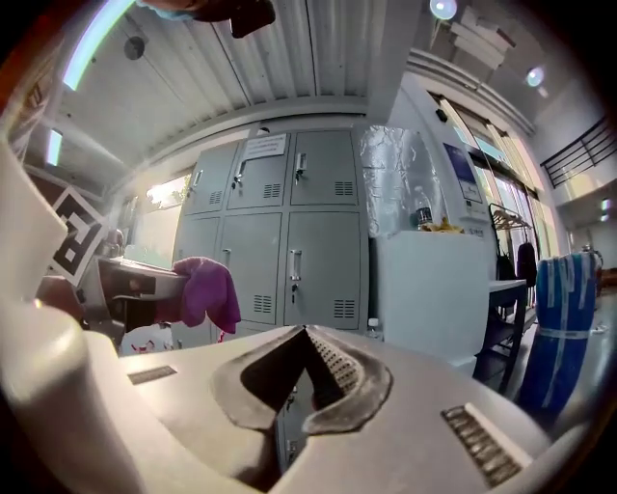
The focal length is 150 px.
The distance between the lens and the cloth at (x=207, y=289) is 17.7 centimeters.
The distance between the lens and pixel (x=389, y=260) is 41.0 centimeters.
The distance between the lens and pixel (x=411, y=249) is 40.8 centimeters.
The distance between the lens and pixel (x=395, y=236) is 41.9 centimeters.
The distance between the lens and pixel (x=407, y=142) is 60.5 centimeters.
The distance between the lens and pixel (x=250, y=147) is 61.6 centimeters.
